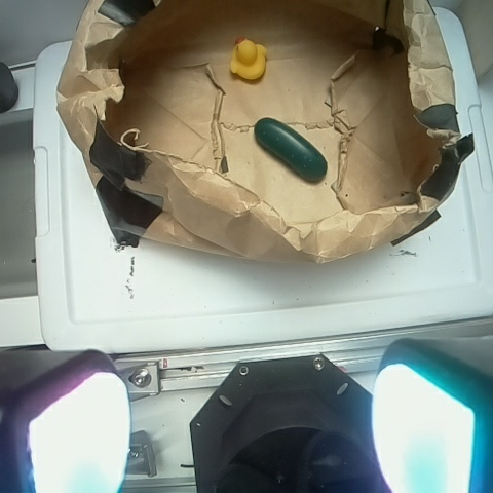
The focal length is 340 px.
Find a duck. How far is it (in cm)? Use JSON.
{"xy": [250, 55], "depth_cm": 28.1}
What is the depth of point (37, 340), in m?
0.28
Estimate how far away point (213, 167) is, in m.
0.29
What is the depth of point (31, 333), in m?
0.28
